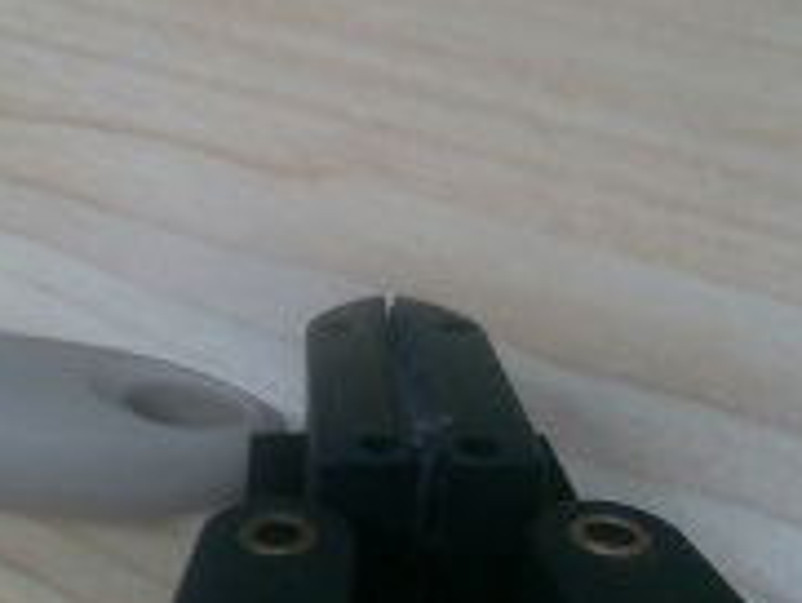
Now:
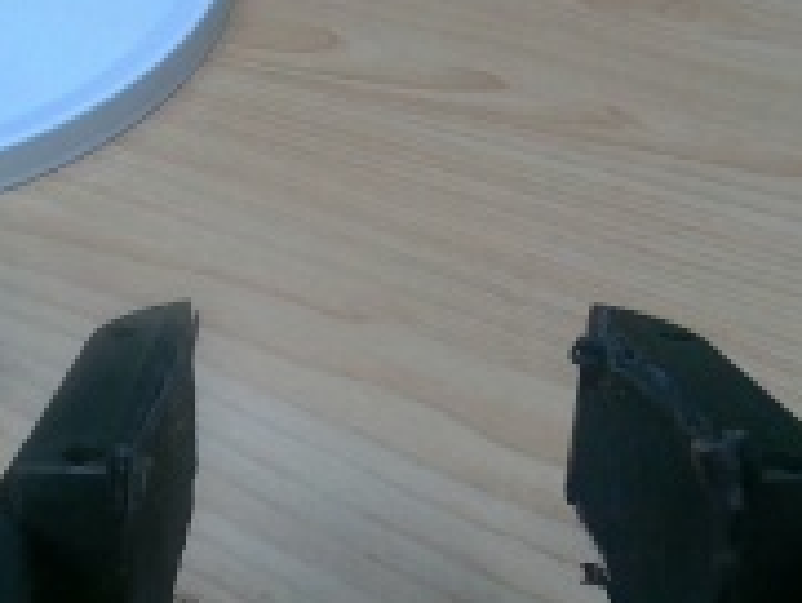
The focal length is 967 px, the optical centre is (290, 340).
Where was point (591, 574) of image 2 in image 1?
hidden
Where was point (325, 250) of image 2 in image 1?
[266, 77]
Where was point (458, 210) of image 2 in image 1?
[462, 3]
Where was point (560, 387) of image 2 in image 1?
[628, 260]
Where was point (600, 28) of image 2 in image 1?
out of view
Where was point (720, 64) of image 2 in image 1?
out of view
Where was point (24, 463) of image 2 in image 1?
on the gripper
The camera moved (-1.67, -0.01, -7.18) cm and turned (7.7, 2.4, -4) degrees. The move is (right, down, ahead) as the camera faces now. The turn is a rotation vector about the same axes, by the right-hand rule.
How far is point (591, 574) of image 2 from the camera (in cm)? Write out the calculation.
In image 1: hidden, so can't triangulate
Depth ≈ 17.6 cm
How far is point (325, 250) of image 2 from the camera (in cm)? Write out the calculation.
In image 1: (266, 77)
Lens distortion: small
With the camera's turn undone = (266, 77) rotated by (-7.7, -2.4, 4) degrees = (240, 210)
Shift in x = 240 - 325 = -85 px
Pixels from centre = 240 - 290 = -50 px
Depth = (focal length × move right - pixels from centre × move ahead) / shift = (967 × (-1.67) - (-50) × (-7.18)) / (-85) = (-1614.89 - 359) / (-85) = -1973.89 / (-85) = 23.2 cm
